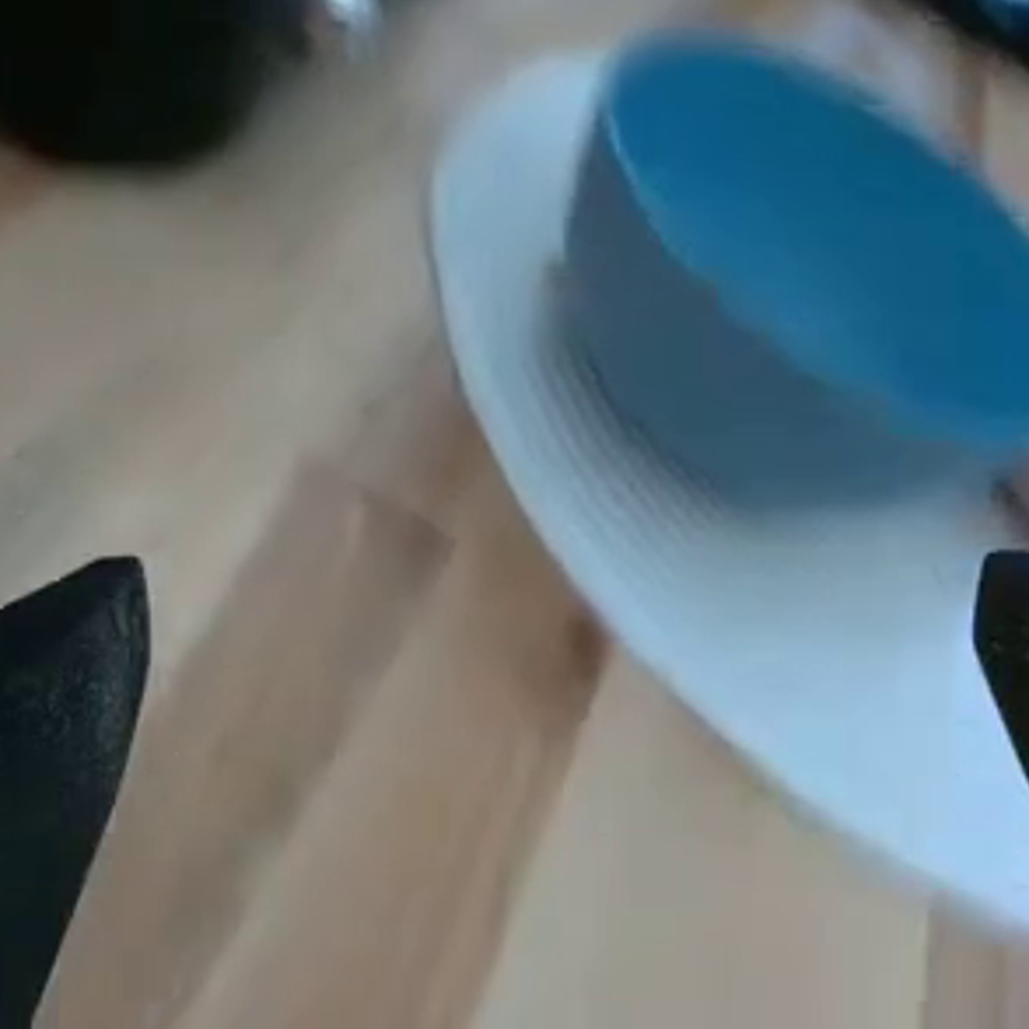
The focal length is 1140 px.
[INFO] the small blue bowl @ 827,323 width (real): 0.118m
